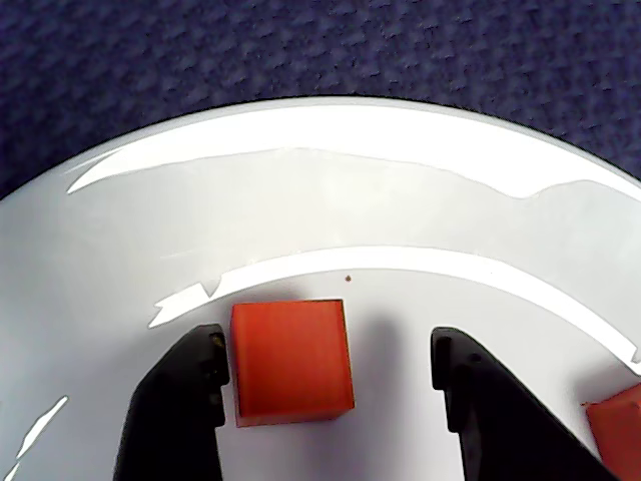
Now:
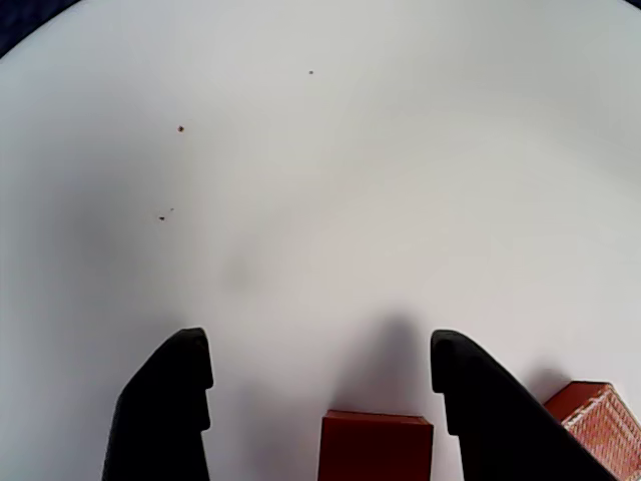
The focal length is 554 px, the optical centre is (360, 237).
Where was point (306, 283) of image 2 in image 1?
[427, 455]
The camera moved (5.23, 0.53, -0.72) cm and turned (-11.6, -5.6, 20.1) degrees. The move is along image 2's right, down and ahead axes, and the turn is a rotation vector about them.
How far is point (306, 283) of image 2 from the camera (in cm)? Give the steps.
Match in image 1: (427, 455)
Lens distortion: too large to triangulate
Estimated depth ≈ 13.1 cm
